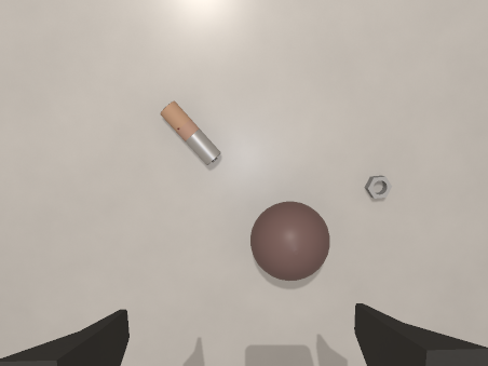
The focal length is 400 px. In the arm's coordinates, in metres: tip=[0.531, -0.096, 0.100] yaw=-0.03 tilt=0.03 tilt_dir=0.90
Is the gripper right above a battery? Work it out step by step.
Battery: pixel (190, 133)
Going straight down, the gripper lands at: (235, 215)
Error right in the image: about -0.031 m
Error up in the image: about 0.064 m
Image right, in the arm's axes = (cos(yaw), sin(yaw)) = (cos(-0.03), sin(-0.03)) = (1.000, -0.030)
Image up, in the arm's axes = (-sin(yaw), cos(yaw)) = (0.030, 1.000)
Move = error right * image right + error up * image up = -0.031 * (1.000, -0.030) + 0.064 * (0.030, 1.000) = (-0.029, 0.065) m
Goal = tip + move = (0.531, -0.096) + (-0.029, 0.065) = (0.502, -0.031) m
Length of the move = sqrt((-0.029)^2 + 0.065^2) = 0.071 m
Lined up (within 0.02 m)? 0.071 >= 0.02, so no
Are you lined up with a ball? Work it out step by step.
Ball: pixel (289, 241)
Going straight down, the gripper lands at: (235, 215)
Error right in the image: about 0.034 m
Error up in the image: about -0.006 m
Image right, in the arm's axes = (cos(yaw), sin(yaw)) = (cos(-0.03), sin(-0.03)) = (1.000, -0.030)
Image up, in the arm's axes = (-sin(yaw), cos(yaw)) = (0.030, 1.000)
Move = error right * image right + error up * image up = 0.034 * (1.000, -0.030) + (-0.006) * (0.030, 1.000) = (0.034, -0.007) m
Goal = tip + move = (0.531, -0.096) + (0.034, -0.007) = (0.565, -0.103) m
Length of the move = sqrt(0.034^2 + (-0.007)^2) = 0.035 m
Lined up (within 0.02 m)? 0.035 >= 0.02, so no
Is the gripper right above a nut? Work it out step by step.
Nut: pixel (384, 188)
Going straight down, the gripper lands at: (235, 215)
Error right in the image: about 0.115 m
Error up in the image: about 0.019 m
Image right, in the arm's axes = (cos(yaw), sin(yaw)) = (cos(-0.03), sin(-0.03)) = (1.000, -0.030)
Image up, in the arm's axes = (-sin(yaw), cos(yaw)) = (0.030, 1.000)
Move = error right * image right + error up * image up = 0.115 * (1.000, -0.030) + 0.019 * (0.030, 1.000) = (0.116, 0.016) m
Goal = tip + move = (0.531, -0.096) + (0.116, 0.016) = (0.647, -0.080) m
Length of the move = sqrt(0.116^2 + 0.016^2) = 0.117 m
Lined up (within 0.02 m)? 0.117 >= 0.02, so no
